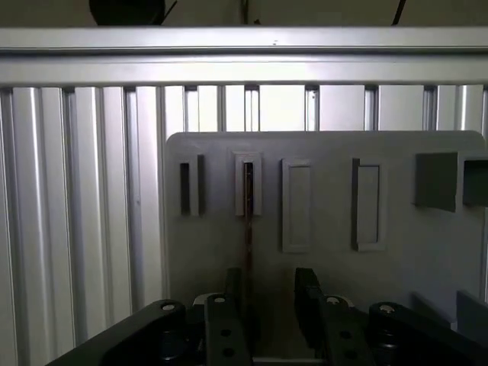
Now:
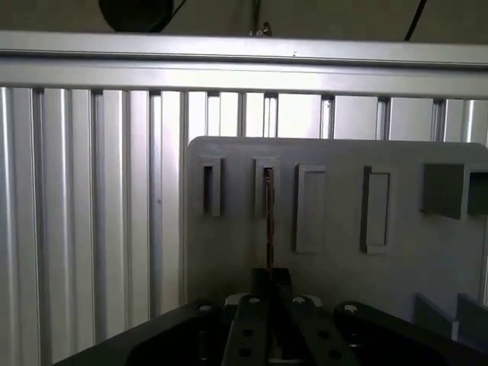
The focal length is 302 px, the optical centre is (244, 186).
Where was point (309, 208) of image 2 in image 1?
[295, 205]
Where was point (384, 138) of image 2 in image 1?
[373, 128]
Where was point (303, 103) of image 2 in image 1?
[286, 94]
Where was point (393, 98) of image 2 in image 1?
[381, 86]
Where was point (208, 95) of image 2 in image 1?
[186, 90]
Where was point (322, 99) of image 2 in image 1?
[307, 90]
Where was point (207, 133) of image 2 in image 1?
[186, 129]
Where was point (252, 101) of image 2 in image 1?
[232, 94]
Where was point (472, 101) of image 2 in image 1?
[465, 87]
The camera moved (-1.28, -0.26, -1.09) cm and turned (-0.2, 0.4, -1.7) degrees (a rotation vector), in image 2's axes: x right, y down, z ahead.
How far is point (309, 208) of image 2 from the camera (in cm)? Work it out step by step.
Same point in image 1: (295, 205)
Lens distortion: small
Without the rotation = (295, 205) rotated by (0.2, -0.4, 1.7) degrees = (292, 205)
Disparity in x = 292 - 309 = -17 px
Pixels from centre = 292 - 244 = 48 px
Depth = (focal length * move right - pixels from centre * move ahead) / disparity = (302 * (-1.28) - 48 * (-1.09)) / (-17) = (-386.56 - (-52.32)) / (-17) = -334.24 / (-17) = 19.7 cm
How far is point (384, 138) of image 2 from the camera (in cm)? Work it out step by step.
Same point in image 1: (373, 128)
Lens distortion: small
Without the rotation = (373, 128) rotated by (0.2, -0.4, 1.7) degrees = (372, 131)
Disparity in x = 372 - 384 = -12 px
Pixels from centre = 372 - 244 = 128 px
Depth = (focal length * move right - pixels from centre * move ahead) / disparity = (302 * (-1.28) - 128 * (-1.09)) / (-12) = (-386.56 - (-139.52)) / (-12) = -247.04 / (-12) = 20.6 cm
